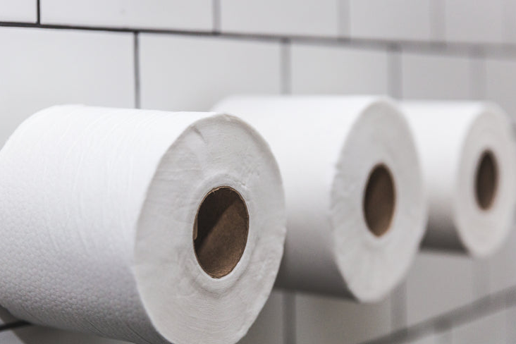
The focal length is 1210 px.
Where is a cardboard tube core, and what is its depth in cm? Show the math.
Location: (220, 231)
Edge pixels: (215, 277), (225, 186)
Apparent size = sqrt((225 - 215)^2 + (277 - 186)^2) = 92 px
Real size: about 4.3 cm
Distance = focal length * real size / apparent size = 1210 * 4.3 / 92 = 56.6 cm
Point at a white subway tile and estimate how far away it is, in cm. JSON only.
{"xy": [11, 85], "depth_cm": 61.5}
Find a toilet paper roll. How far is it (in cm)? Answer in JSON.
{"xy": [134, 224], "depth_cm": 51.7}
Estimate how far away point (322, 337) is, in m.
0.82
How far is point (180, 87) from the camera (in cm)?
70.7
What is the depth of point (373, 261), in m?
0.68
